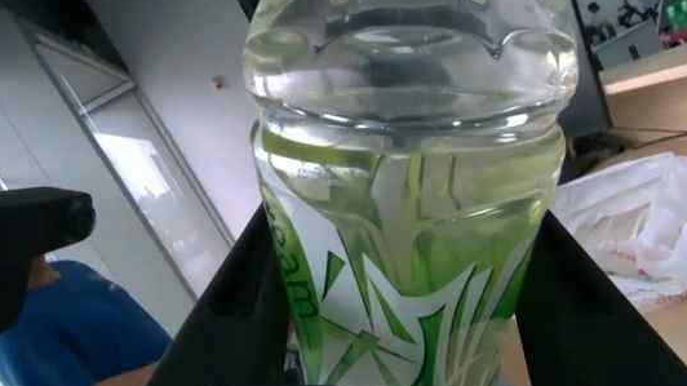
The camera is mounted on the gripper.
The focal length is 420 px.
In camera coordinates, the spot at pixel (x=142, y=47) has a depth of 11 feet.
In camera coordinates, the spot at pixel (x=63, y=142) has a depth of 8 feet.
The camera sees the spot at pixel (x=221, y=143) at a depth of 12 feet.
